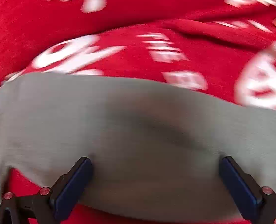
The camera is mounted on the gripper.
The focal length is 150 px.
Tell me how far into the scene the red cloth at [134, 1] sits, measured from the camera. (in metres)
Roughly 0.213m.
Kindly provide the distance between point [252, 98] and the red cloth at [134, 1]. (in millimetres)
Roughly 239mm.
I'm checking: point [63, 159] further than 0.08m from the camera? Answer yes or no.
Yes.
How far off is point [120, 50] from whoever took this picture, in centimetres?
Roughly 23.0cm.
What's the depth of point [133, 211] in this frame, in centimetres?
Roughly 10.1cm.
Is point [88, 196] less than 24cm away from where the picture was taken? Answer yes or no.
Yes.
